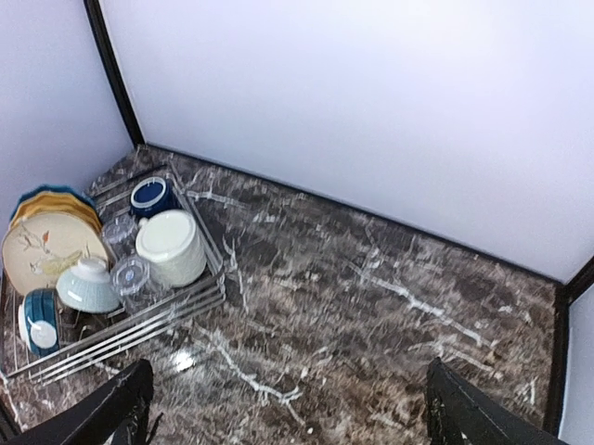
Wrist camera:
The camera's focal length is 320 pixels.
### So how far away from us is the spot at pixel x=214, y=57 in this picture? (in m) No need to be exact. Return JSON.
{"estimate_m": 0.56}

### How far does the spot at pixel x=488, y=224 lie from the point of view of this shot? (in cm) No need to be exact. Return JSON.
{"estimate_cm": 51}

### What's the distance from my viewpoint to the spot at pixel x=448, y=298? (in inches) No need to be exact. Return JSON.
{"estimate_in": 19}

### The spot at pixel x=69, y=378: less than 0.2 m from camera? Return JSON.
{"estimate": false}

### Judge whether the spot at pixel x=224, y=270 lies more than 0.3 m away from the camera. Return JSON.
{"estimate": true}

